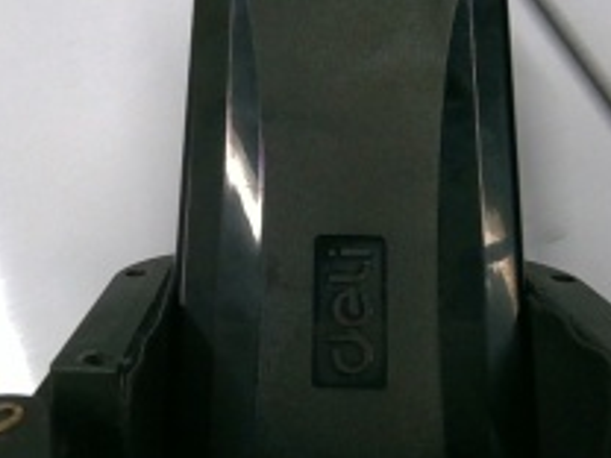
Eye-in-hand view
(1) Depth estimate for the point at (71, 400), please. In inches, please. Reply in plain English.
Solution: Approximately 2 in.
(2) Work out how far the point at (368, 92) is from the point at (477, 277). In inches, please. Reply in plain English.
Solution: Approximately 1 in.
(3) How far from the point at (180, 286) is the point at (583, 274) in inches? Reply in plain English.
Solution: Roughly 3 in.
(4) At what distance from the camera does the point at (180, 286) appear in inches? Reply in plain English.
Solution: Its depth is about 3 in.
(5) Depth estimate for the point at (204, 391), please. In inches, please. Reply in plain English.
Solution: Maybe 3 in.
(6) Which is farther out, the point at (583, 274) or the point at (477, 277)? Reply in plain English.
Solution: I think the point at (583, 274).
